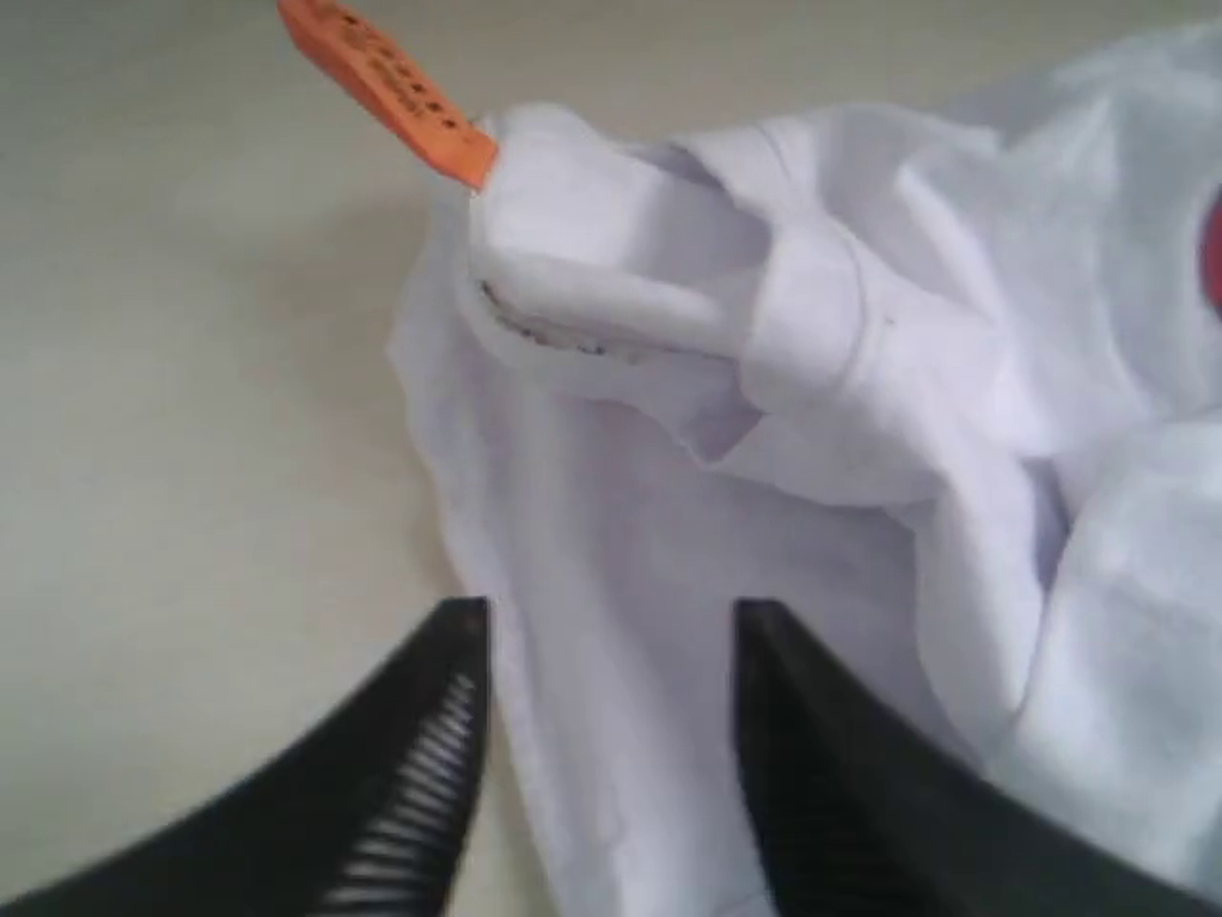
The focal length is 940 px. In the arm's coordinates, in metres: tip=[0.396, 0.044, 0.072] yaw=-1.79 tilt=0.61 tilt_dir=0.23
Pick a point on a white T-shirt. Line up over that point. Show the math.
White T-shirt: at (697, 447)
Where the gripper would land: (752, 632)
Error right in the image ≈ -0.011 m
Error up in the image ≈ 0.045 m
Image right, in the arm's axes = (cos(yaw), sin(yaw)) = (cos(-1.79), sin(-1.79)) = (-0.217, -0.976)
Image up, in the arm's axes = (-sin(yaw), cos(yaw)) = (0.976, -0.217)
Move = error right × image right + error up × image up = -0.011 × (-0.217, -0.976) + 0.045 × (0.976, -0.217) = (0.046, 0.001) m
Target = tip + move = (0.396, 0.044) + (0.046, 0.001) = (0.442, 0.045) m
Length of the move = √(0.046² + 0.001²) = 0.046 m
Lined up before moving (within 0.02 m)? 0.046 ≥ 0.02, so no
